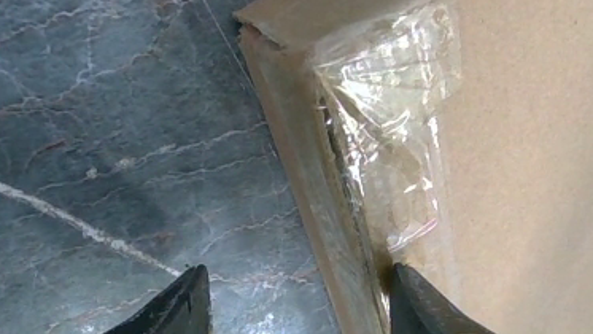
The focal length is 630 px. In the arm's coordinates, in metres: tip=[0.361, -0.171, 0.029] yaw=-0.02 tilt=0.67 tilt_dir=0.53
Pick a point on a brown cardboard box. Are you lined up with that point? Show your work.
Brown cardboard box: pixel (472, 80)
Spot straight below the gripper: (251, 240)
Offset right in the image ≈ 0.037 m
Offset up in the image ≈ 0.048 m
Image right, in the arm's axes = (cos(yaw), sin(yaw)) = (cos(-0.02), sin(-0.02)) = (1.000, -0.020)
Image up, in the arm's axes = (-sin(yaw), cos(yaw)) = (0.020, 1.000)
Move = offset right × image right + offset up × image up = 0.037 × (1.000, -0.020) + 0.048 × (0.020, 1.000) = (0.038, 0.047) m
New position = tip + move = (0.361, -0.171) + (0.038, 0.047) = (0.399, -0.124) m
Distance to move = √(0.038² + 0.047²) = 0.060 m
Lined up (within 0.02 m)? 0.060 ≥ 0.02, so no
